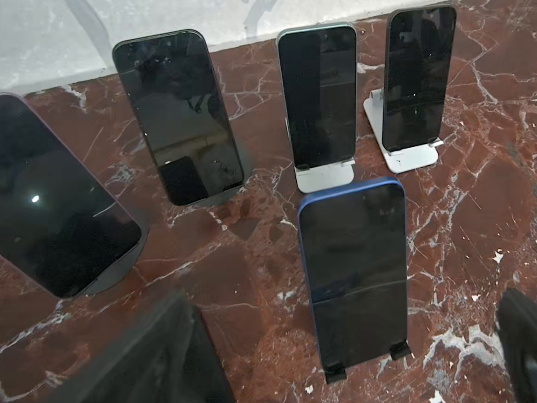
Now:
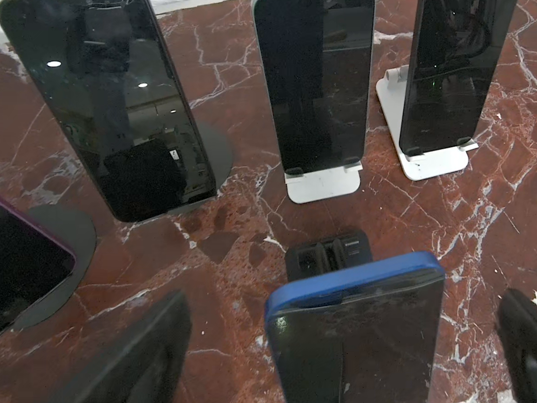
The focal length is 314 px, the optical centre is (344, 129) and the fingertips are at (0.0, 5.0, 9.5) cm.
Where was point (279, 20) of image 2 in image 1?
[294, 51]
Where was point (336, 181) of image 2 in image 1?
[335, 174]
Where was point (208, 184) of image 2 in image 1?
[239, 175]
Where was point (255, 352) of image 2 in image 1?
[277, 304]
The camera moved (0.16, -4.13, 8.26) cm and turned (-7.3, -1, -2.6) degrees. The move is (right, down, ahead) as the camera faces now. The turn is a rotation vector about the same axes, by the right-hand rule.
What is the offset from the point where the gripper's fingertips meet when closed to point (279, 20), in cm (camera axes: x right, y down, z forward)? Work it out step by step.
Same point in image 1: (294, 51)
Lens distortion: small
Without the rotation = (294, 51) rotated by (7.3, 1, 2.6) degrees = (302, 5)
Disparity in x = 302 − 279 = 23 px
Pixels from centre = 302 − 344 = -42 px
Depth = (focal length × move right − pixels from centre × move ahead) ÷ disparity = (314 × 0.16 − (-42) × 8.26) ÷ 23 = (50.24 − (-346.92)) ÷ 23 = 397.16 ÷ 23 = 17.3 cm
Right of the camera ≈ -3.6 cm
Down from the camera ≈ -5.6 cm
Offset = (right, down, depth) − fingertips = (-3.6, -5.6, 17.3) − (0.0, 5.0, 9.5) = (-3.6, -10.6, 7.8) cm
If I closed now, would that point be between the fingertips? no
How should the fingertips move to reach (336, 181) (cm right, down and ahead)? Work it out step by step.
Same point in image 1: (335, 174)
Lens distortion: small
Without the rotation = (335, 174) rotated by (7.3, 1, 2.6) degrees = (339, 133)
Disparity in y = 133 − 181 = -48 px
Pixels from centre = 133 − 129 = 4 px
Depth = (focal length × move down − pixels from centre × move ahead) ÷ disparity = (314 × (-4.13) − 4 × 8.26) ÷ (-48) = (-1296.82 − 33.04) ÷ (-48) = -1329.86 ÷ (-48) = 27.7 cm
Right of the camera ≈ -0.7 cm
Down from the camera ≈ 4.3 cm
Offset = (right, down, depth) − fingertips = (-0.7, 4.3, 27.7) − (0.0, 5.0, 9.5) = (-0.7, -0.7, 18.2) cm
If I closed now, would that point be between the fingertips? no
